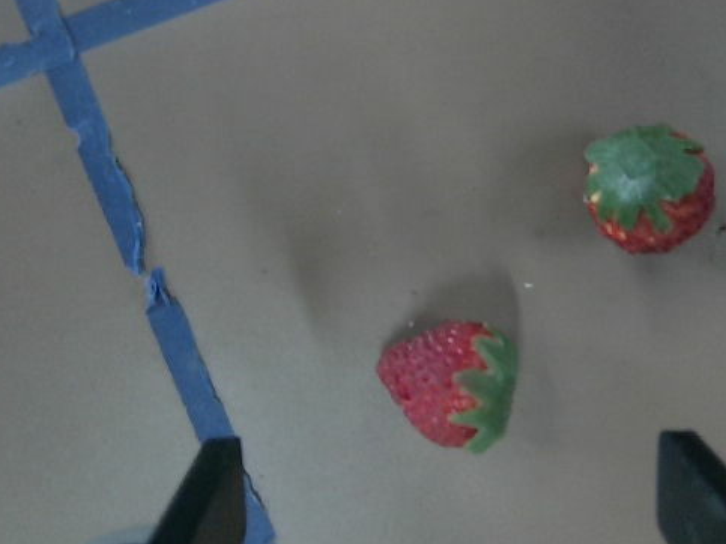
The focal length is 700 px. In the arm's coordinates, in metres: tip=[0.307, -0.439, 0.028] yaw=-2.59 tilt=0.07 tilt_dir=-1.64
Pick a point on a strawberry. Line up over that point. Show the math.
Strawberry: at (448, 374)
Going straight down, the gripper lands at: (442, 438)
Gap right in the image ≈ 0.002 m
Gap up in the image ≈ 0.015 m
Image right, in the arm's axes = (cos(yaw), sin(yaw)) = (cos(-2.59), sin(-2.59)) = (-0.852, -0.524)
Image up, in the arm's axes = (-sin(yaw), cos(yaw)) = (0.524, -0.852)
Move = gap right × image right + gap up × image up = 0.002 × (-0.852, -0.524) + 0.015 × (0.524, -0.852) = (0.006, -0.014) m
Goal = tip + move = (0.307, -0.439) + (0.006, -0.014) = (0.313, -0.453) m
Length of the move = √(0.006² + (-0.014)²) = 0.015 m
Lined up to begin with (within 0.02 m)? 0.015 < 0.02, so yes
